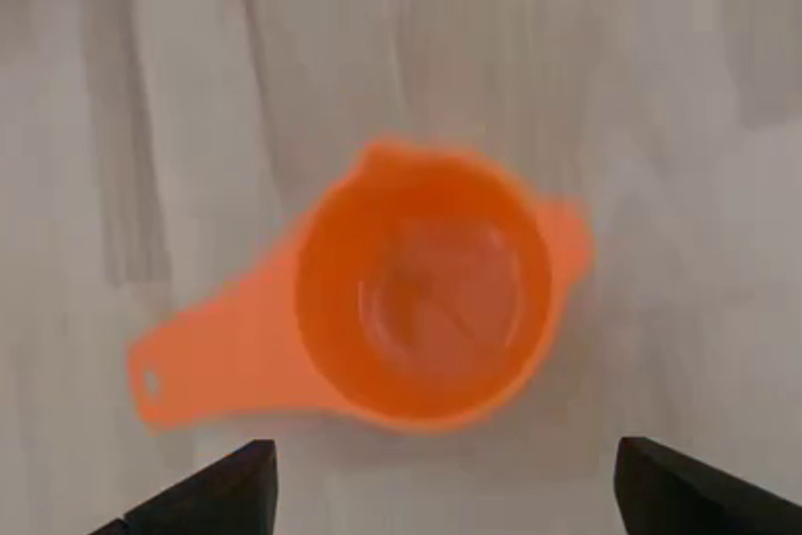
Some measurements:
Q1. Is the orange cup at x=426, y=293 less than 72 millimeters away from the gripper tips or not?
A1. nope

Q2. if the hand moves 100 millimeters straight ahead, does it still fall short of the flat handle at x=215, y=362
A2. nope

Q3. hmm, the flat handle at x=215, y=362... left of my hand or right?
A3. left

